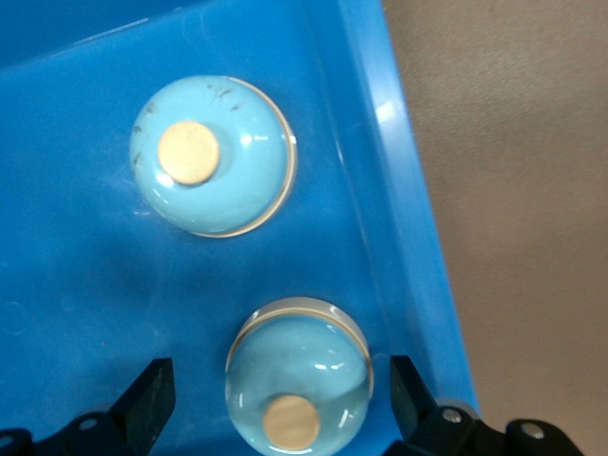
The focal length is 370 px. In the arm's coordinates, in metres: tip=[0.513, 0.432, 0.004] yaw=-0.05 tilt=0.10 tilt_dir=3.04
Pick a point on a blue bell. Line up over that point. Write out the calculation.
Blue bell: pixel (299, 375)
Spot straight below the gripper: (282, 363)
Error right in the picture ≈ 0.011 m
Error up in the picture ≈ 0.011 m (measured parallel to the ground, though from here the point appears below the landing spot)
Picture right, in the arm's axes = (cos(yaw), sin(yaw)) = (cos(-0.05), sin(-0.05)) = (0.999, -0.050)
Picture up, in the arm's axes = (-sin(yaw), cos(yaw)) = (0.050, 0.999)
Move = error right × picture right + error up × picture up = 0.011 × (0.999, -0.050) + 0.011 × (0.050, 0.999) = (0.012, 0.010) m
Target = tip + move = (0.513, 0.432) + (0.012, 0.010) = (0.525, 0.442) m
Distance to move = √(0.012² + 0.010²) = 0.016 m
Lined up already (within 0.02 m)? 0.016 < 0.02, so yes
